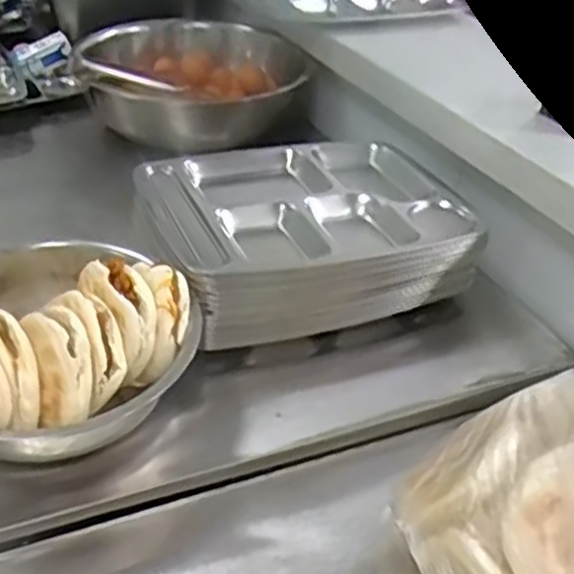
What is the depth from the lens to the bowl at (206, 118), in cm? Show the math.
Edges: (88, 90), (310, 77)
Real span parallel to the image plane: about 35.2 cm
Span in the image = sqrt((310 - 88)^2 + (90 - 77)^2) = 222 px
Focal length: about 750 px
Distance from the camera = focal length * real span / span in the image = 750 * 35.2 / 222 = 118.9 cm
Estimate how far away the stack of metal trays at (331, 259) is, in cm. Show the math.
Edges: (166, 258), (477, 215)
Real span parallel to the image plane: about 35.9 cm
Span in the image = sqrt((477 - 166)^2 + (258 - 215)^2) = 314 px
Distance from the camera = focal length * real span / span in the image = 750 * 35.9 / 314 = 85.7 cm
